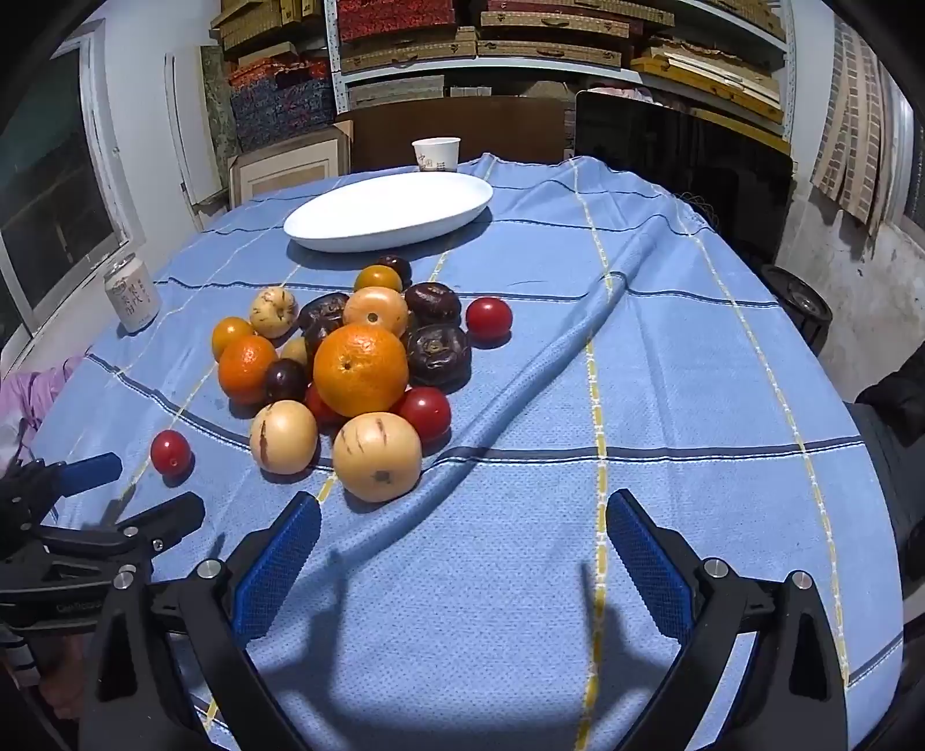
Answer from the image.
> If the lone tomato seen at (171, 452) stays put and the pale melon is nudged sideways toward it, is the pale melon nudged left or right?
left
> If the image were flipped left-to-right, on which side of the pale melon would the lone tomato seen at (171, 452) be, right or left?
right
